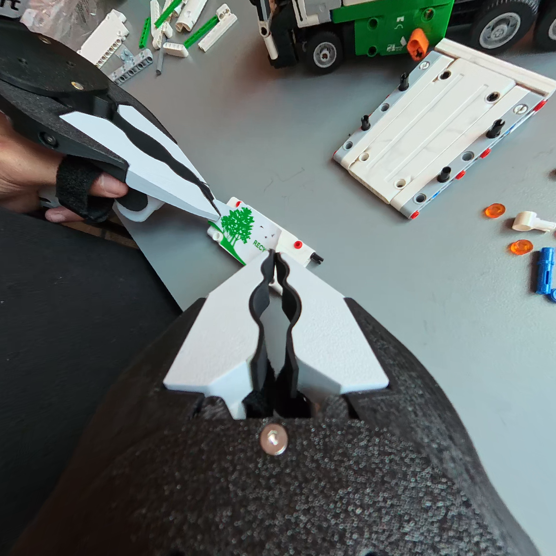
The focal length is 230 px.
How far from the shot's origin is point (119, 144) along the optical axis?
0.147m

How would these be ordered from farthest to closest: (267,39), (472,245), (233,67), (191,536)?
(233,67) → (267,39) → (472,245) → (191,536)

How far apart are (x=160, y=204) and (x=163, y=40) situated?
0.899 ft

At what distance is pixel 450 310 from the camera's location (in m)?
0.133

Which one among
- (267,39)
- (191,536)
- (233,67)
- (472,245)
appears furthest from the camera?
(233,67)

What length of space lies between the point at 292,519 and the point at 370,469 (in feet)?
0.055

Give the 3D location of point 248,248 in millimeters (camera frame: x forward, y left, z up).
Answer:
(182, 23, 23)

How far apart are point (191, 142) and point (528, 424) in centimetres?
32.5

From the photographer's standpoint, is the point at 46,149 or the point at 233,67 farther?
the point at 233,67

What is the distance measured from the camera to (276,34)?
180 millimetres

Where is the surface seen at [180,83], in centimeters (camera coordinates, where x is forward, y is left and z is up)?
(26.8, 11.1, 22.3)

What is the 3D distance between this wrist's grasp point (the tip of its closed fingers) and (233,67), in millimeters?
226

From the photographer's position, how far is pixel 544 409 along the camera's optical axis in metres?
0.112

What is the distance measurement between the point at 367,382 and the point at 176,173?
189mm

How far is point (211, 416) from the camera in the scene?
5.6 centimetres

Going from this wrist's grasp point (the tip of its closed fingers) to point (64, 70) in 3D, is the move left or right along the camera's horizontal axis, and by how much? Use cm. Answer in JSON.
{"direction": "left", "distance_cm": 13.4}

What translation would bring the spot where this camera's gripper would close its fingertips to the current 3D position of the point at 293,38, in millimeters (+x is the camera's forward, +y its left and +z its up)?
(42, -14, 184)

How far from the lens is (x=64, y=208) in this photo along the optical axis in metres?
0.186

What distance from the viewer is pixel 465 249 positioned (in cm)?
13.7

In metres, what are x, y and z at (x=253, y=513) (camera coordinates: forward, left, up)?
(0.040, 0.004, -0.040)

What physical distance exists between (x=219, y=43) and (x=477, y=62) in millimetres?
255

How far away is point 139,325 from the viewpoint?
17.5 cm

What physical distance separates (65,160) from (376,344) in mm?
204

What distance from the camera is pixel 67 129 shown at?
0.129 m

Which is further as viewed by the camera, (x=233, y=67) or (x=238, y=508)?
(x=233, y=67)

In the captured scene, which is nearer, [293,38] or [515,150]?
[515,150]

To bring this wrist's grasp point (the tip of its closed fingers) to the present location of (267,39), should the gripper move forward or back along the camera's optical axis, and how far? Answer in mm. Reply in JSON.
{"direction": "forward", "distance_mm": 33}
